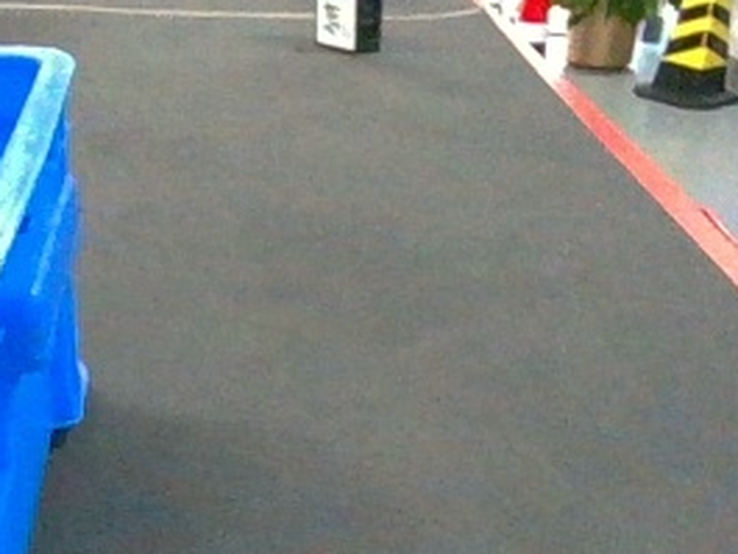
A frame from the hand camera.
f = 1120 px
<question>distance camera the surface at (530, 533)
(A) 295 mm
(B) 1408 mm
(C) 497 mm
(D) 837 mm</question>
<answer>C</answer>
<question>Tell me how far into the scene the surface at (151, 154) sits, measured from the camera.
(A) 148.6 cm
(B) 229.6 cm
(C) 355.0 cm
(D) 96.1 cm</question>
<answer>D</answer>
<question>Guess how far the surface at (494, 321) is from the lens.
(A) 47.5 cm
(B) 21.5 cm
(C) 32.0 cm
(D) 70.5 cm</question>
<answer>D</answer>
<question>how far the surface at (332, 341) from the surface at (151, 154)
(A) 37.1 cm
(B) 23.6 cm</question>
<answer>A</answer>
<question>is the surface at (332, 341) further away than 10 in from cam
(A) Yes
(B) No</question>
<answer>A</answer>
